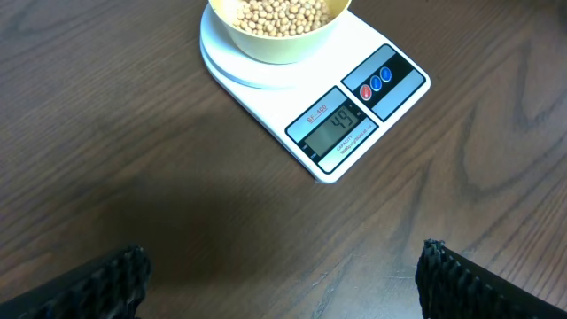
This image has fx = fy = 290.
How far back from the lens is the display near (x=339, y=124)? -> 254 millimeters
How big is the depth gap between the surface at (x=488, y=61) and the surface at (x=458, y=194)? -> 53 millimeters
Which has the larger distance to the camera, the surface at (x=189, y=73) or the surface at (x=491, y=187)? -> the surface at (x=189, y=73)
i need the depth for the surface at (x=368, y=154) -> 262 millimeters
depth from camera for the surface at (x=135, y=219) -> 241 millimeters
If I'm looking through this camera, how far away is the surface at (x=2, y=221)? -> 241 millimeters
